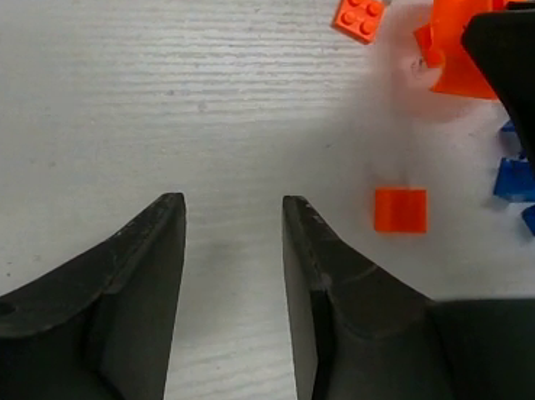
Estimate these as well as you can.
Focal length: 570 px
Q: A puck slides from the orange brick @ <399, 209> horizontally toward the right border of the image. Will it go over the image's central vertical line?
A: no
Q: Using clock directions with 12 straight ahead, is the orange brick @ <399, 209> nearer 9 o'clock or 3 o'clock for someone behind the camera facing the same way?
A: 3 o'clock
